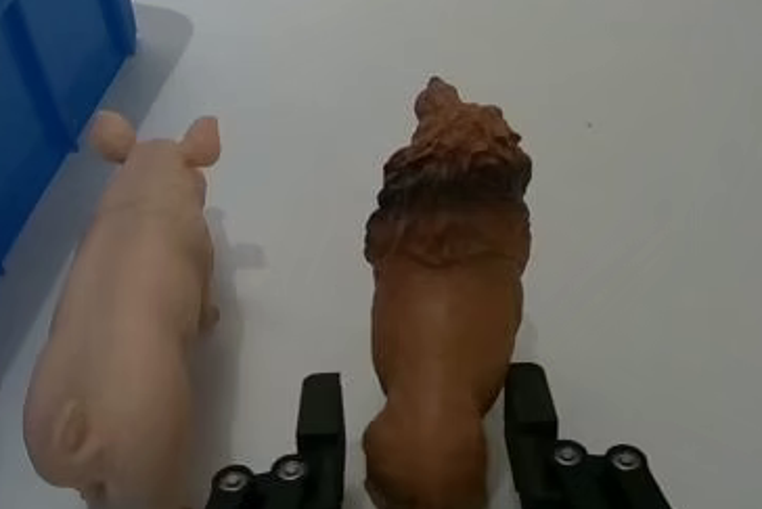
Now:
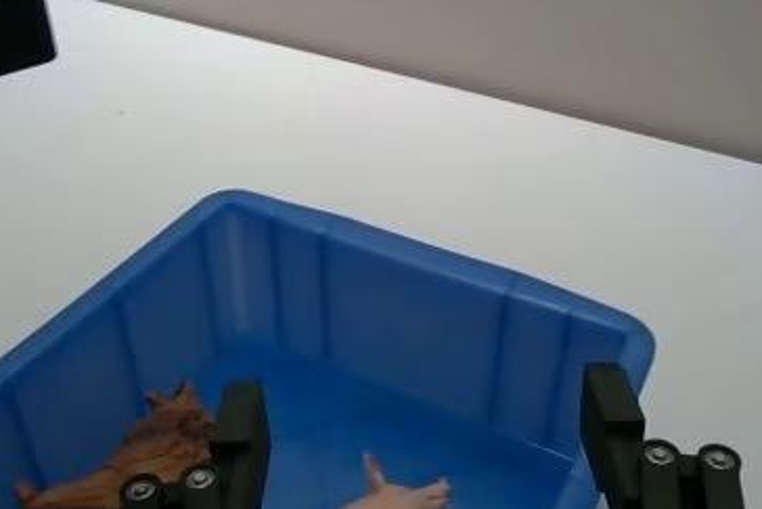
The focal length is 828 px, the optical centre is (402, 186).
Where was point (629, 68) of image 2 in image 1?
out of view
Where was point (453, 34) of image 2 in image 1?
out of view
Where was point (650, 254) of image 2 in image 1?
out of view
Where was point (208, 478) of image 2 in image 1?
on the gripper
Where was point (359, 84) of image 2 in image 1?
out of view
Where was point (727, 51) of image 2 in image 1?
out of view
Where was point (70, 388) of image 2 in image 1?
out of view
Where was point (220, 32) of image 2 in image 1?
out of view
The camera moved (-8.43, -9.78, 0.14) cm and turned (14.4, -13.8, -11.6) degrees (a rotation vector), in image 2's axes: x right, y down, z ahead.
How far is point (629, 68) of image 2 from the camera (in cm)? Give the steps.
Match in image 1: out of view, so can't triangulate
Estimated depth: about 51.3 cm
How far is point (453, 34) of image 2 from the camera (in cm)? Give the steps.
Match in image 1: out of view, so can't triangulate
Estimated depth: about 55.8 cm
